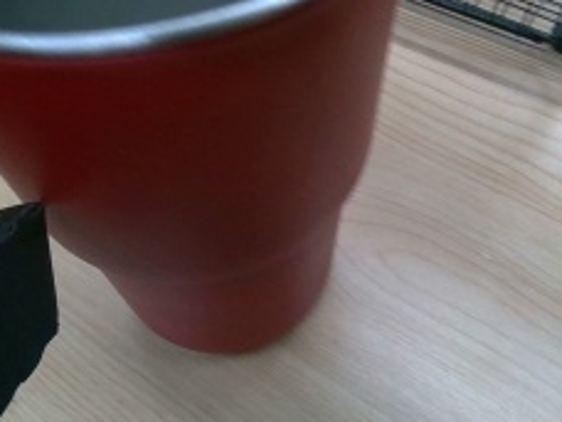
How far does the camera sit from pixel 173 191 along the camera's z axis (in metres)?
0.085

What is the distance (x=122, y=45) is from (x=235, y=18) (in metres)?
0.013

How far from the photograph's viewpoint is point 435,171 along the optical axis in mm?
207

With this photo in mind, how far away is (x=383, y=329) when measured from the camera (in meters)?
0.175

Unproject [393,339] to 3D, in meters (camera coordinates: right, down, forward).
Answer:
(0.036, 0.041, 0.173)

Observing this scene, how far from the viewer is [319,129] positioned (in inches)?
3.38

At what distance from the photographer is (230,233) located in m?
0.099

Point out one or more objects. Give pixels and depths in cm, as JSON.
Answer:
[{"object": "red cup", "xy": [168, 136], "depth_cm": 7.4}]

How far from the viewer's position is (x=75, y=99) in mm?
67

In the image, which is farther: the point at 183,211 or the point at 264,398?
the point at 264,398

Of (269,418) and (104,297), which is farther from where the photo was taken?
(104,297)

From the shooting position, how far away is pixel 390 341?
0.173 metres

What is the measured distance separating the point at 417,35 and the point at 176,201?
198 mm

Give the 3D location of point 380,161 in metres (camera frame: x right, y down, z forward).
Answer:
(0.039, -0.020, 0.211)

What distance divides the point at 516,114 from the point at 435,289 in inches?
3.53

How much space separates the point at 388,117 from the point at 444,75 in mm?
37

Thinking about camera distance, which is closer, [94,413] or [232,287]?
[232,287]

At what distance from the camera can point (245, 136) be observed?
0.078 metres
